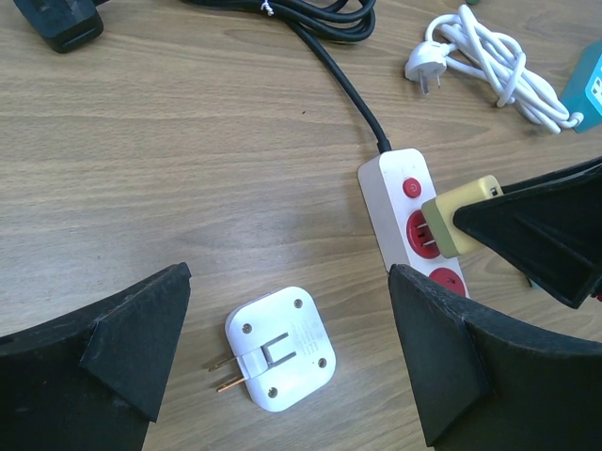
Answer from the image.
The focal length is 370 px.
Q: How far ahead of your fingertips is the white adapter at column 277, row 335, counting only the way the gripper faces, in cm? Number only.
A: 0.8
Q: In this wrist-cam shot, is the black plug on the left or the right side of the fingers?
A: left
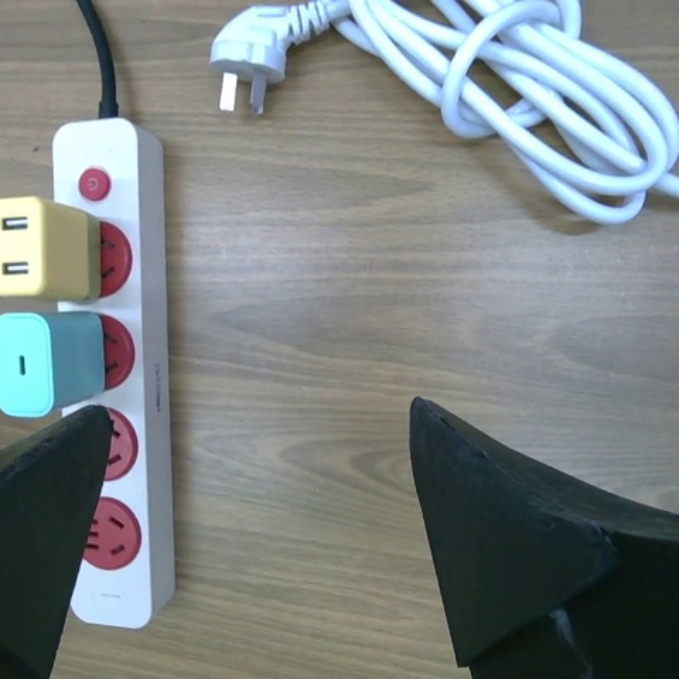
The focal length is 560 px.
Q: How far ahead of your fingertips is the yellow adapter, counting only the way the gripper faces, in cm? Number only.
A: 9.2
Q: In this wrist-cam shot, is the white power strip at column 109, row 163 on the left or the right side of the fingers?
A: left
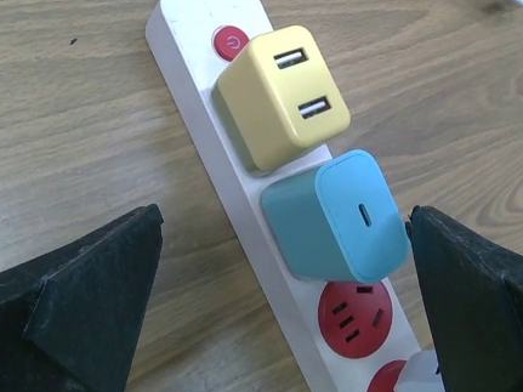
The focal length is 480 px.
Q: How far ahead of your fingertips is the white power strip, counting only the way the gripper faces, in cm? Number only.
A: 8.9
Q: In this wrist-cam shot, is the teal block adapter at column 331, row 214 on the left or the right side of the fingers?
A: right
